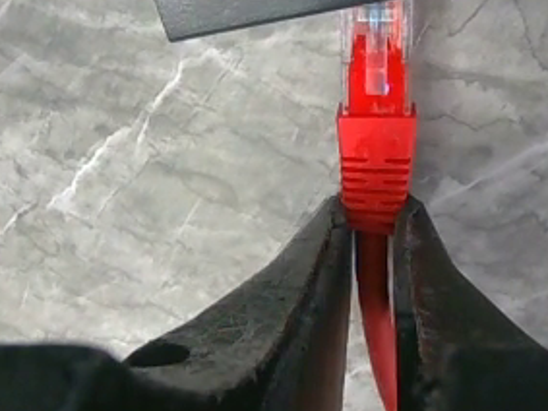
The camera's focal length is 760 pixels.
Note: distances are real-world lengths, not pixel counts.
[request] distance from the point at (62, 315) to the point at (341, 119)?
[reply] roughly 9.0 cm
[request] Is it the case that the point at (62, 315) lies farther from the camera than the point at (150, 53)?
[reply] yes
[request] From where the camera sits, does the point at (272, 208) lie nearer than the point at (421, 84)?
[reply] no
